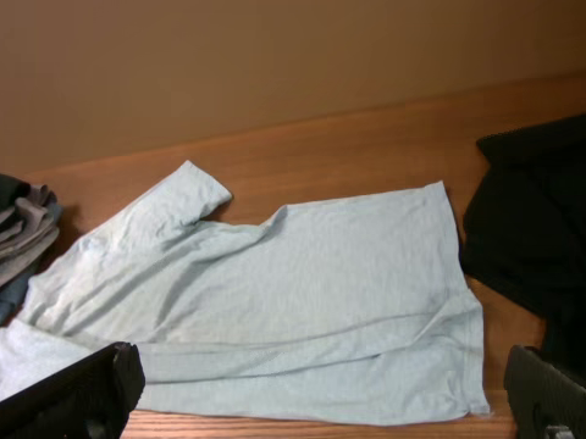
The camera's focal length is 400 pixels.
I need the depth offset of the surface at (214, 110) relative to the surface at (459, 327), please.
[A] 584 millimeters
[B] 323 millimeters
[B] 323 millimeters

How far apart are the surface at (103, 73) and the surface at (214, 110) in real space, point to point?
[A] 757 millimeters
[B] 303 millimeters
[C] 191 millimeters
[D] 479 millimeters
[C] 191 millimeters

Which is closer to where the photo was taken from, the surface at (103, 73) or the surface at (228, 360)?
[A] the surface at (228, 360)
[B] the surface at (103, 73)
[A] the surface at (228, 360)

What's the range from the camera to the surface at (211, 153)?
[A] 766 millimeters
[B] 368 millimeters
[A] 766 millimeters

Distance from the surface at (459, 327) to the surface at (211, 153)?
[A] 208 millimeters
[B] 335 millimeters
[C] 870 millimeters
[D] 540 millimeters
[D] 540 millimeters

What is the distance between the camera and the surface at (95, 66)?
[A] 689 millimeters
[B] 2217 millimeters
[C] 3976 millimeters
[D] 1236 millimeters
[A] 689 millimeters

What's the z-distance of the surface at (504, 72) from the camera?
[A] 1132 millimeters
[B] 365 millimeters
[C] 643 millimeters
[D] 1994 millimeters
[C] 643 millimeters

